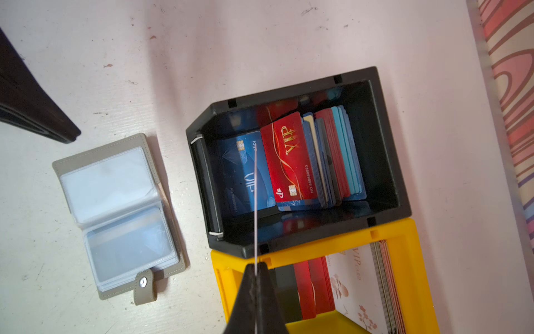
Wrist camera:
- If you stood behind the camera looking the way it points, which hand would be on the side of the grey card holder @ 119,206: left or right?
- left
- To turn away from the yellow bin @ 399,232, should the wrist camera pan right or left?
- left
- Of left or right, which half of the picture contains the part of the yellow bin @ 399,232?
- right
